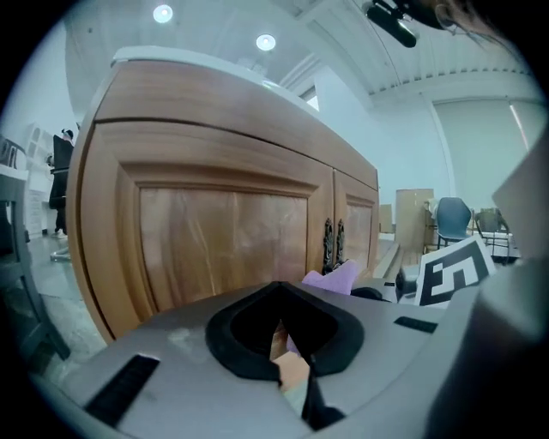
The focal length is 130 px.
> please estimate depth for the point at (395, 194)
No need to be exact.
Depth: 1.62 metres.
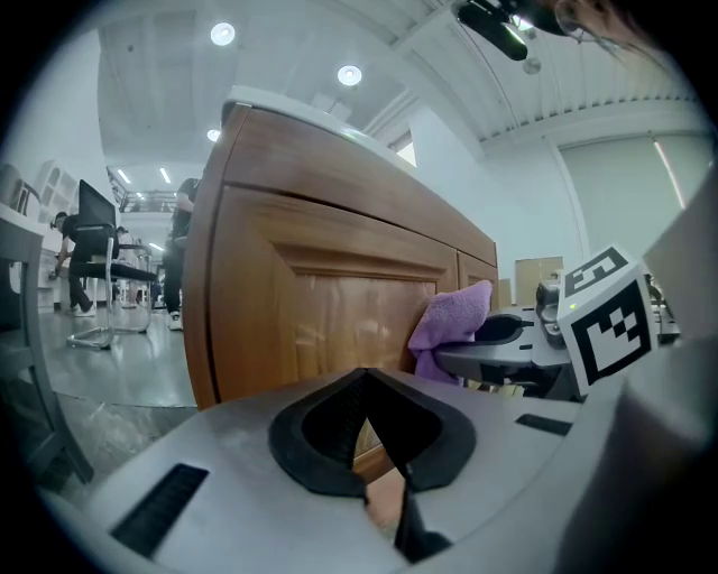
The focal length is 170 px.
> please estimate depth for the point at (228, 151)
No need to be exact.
Depth: 0.07 metres.
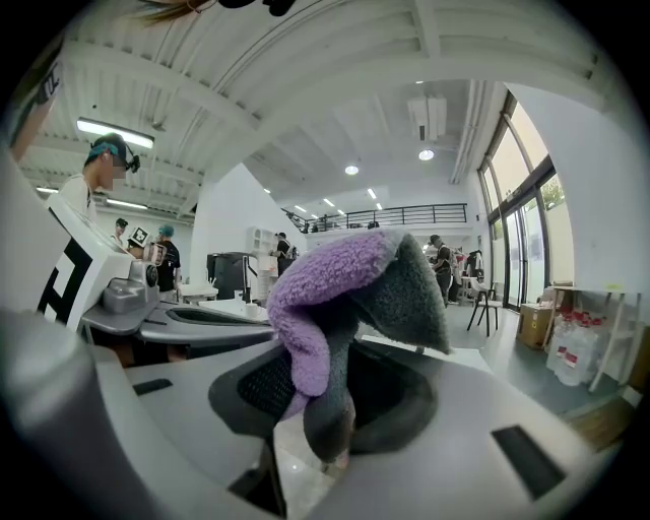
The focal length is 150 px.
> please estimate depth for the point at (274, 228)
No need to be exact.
Depth: 4.37 metres.
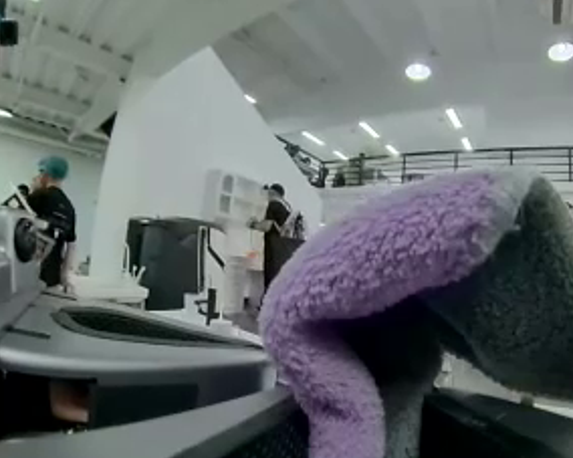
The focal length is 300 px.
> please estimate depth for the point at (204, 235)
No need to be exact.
Depth: 2.66 metres.
